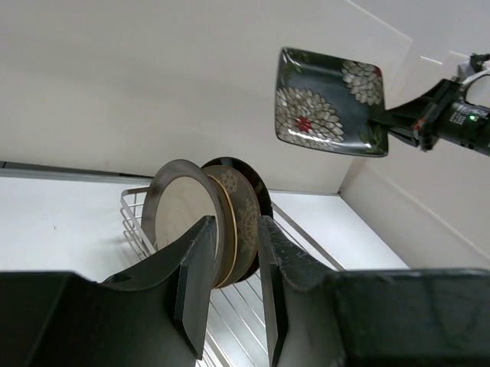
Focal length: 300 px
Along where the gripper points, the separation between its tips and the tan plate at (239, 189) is 8.6 inches.
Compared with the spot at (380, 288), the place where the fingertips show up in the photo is higher.
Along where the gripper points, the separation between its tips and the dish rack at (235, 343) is 0.9 inches.
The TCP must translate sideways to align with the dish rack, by 0.5 inches left.
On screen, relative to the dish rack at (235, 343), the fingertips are higher.
